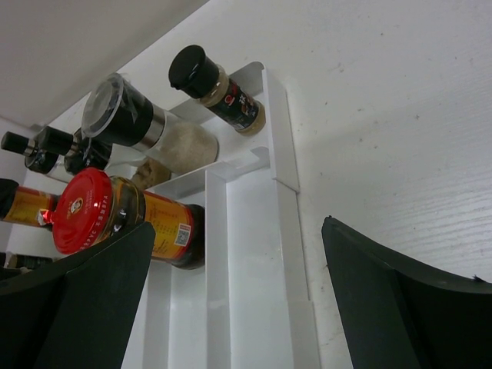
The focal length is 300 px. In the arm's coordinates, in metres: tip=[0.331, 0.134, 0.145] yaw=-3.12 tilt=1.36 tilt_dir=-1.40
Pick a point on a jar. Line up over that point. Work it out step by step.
Jar: at (120, 117)
Where the gripper would land: (332, 263)
Gap right in the image ≈ -0.119 m
Gap up in the image ≈ 0.118 m
Image right, in the arm's axes = (cos(yaw), sin(yaw)) = (cos(-3.12), sin(-3.12)) = (-1.000, -0.022)
Image up, in the arm's axes = (-sin(yaw), cos(yaw)) = (0.022, -1.000)
Move = gap right × image right + gap up × image up = -0.119 × (-1.000, -0.022) + 0.118 × (0.022, -1.000) = (0.122, -0.115) m
New position = tip + move = (0.331, 0.134) + (0.122, -0.115) = (0.453, 0.019) m
Length of the move = √(0.122² + (-0.115)²) = 0.168 m
Lined up before moving (within 0.02 m)? 0.168 ≥ 0.02, so no
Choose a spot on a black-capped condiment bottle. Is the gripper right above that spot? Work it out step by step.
Black-capped condiment bottle: at (195, 74)
Where the gripper would land: (332, 263)
Gap right in the image ≈ -0.054 m
Gap up in the image ≈ 0.143 m
Image right, in the arm's axes = (cos(yaw), sin(yaw)) = (cos(-3.12), sin(-3.12)) = (-1.000, -0.022)
Image up, in the arm's axes = (-sin(yaw), cos(yaw)) = (0.022, -1.000)
Move = gap right × image right + gap up × image up = -0.054 × (-1.000, -0.022) + 0.143 × (0.022, -1.000) = (0.057, -0.142) m
New position = tip + move = (0.331, 0.134) + (0.057, -0.142) = (0.388, -0.008) m
Length of the move = √(0.057² + (-0.142)²) = 0.153 m
Lined up (within 0.02 m)? 0.153 ≥ 0.02, so no
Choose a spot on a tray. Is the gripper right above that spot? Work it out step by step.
Tray: at (240, 311)
Where the gripper would land: (332, 263)
Gap right in the image ≈ -0.090 m
Gap up in the image ≈ -0.032 m
Image right, in the arm's axes = (cos(yaw), sin(yaw)) = (cos(-3.12), sin(-3.12)) = (-1.000, -0.022)
Image up, in the arm's axes = (-sin(yaw), cos(yaw)) = (0.022, -1.000)
Move = gap right × image right + gap up × image up = -0.090 × (-1.000, -0.022) + (-0.032) × (0.022, -1.000) = (0.089, 0.034) m
New position = tip + move = (0.331, 0.134) + (0.089, 0.034) = (0.420, 0.168) m
Length of the move = √(0.089² + 0.034²) = 0.095 m
Lined up (within 0.02 m)? 0.095 ≥ 0.02, so no
